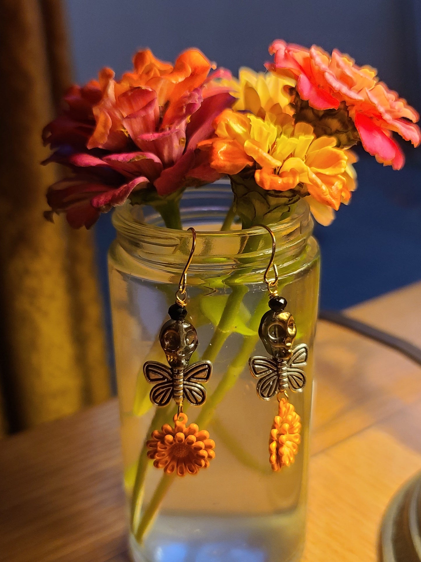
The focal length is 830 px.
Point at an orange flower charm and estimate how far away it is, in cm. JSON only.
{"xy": [284, 436], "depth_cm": 24.8}
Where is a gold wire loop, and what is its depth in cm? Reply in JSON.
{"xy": [184, 275], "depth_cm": 23.8}
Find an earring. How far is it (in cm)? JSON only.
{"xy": [178, 388], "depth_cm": 23.8}
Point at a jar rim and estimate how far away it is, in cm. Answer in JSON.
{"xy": [210, 241], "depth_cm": 24.5}
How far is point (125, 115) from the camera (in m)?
0.234
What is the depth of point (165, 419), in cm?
25.8
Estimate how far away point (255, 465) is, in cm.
27.4
